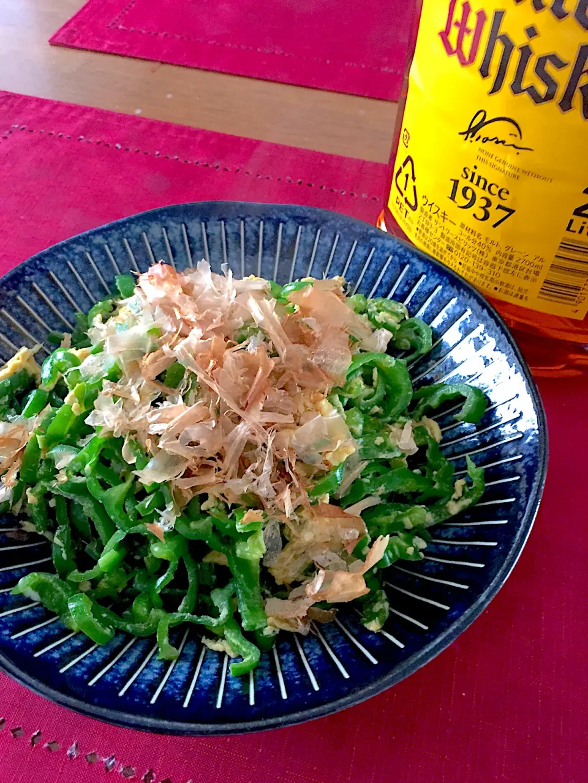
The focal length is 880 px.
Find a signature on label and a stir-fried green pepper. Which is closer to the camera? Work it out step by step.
Signature on label: at (498, 131), depth ≈ 34.2 cm
Stir-fried green pepper: at (450, 394), depth ≈ 37.7 cm
Comparison: 34.2 < 37.7
Closer to the camera: signature on label
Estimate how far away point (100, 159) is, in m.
0.538
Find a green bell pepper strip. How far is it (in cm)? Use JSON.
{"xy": [435, 508], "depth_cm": 35.2}
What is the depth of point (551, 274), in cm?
37.2
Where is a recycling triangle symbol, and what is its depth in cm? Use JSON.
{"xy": [407, 183], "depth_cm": 39.8}
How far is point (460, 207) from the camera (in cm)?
37.4
